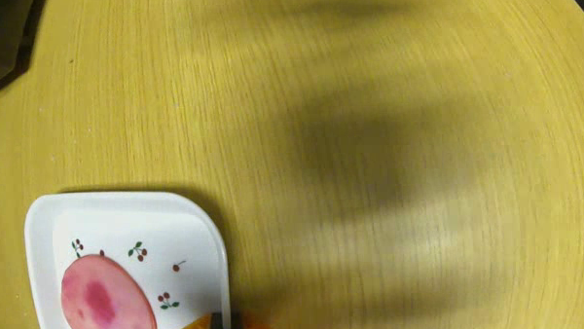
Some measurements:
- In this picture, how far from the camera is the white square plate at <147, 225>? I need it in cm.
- 15 centimeters.
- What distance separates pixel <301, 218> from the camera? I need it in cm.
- 15 centimeters.
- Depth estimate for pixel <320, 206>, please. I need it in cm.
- 15 centimeters.
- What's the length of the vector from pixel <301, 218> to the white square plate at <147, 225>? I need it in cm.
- 8 centimeters.
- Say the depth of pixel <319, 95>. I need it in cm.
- 15 centimeters.
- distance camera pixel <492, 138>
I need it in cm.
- 14 centimeters.
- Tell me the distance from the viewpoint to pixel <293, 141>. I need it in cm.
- 15 centimeters.
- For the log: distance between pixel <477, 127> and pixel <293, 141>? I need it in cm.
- 9 centimeters.
